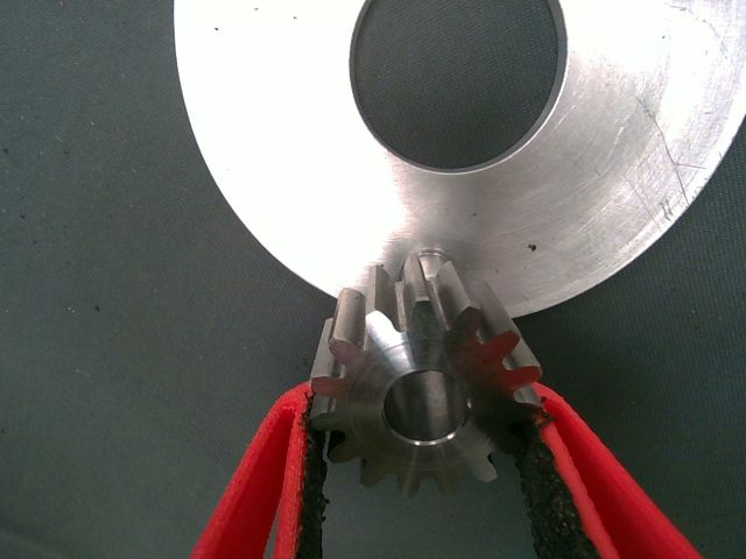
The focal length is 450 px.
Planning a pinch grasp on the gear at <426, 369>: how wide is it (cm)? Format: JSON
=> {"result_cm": 4.1}
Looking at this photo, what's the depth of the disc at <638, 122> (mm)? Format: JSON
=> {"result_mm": 111}
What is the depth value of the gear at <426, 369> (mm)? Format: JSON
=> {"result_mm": 76}
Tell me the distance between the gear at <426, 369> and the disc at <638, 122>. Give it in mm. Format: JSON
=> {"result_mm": 86}
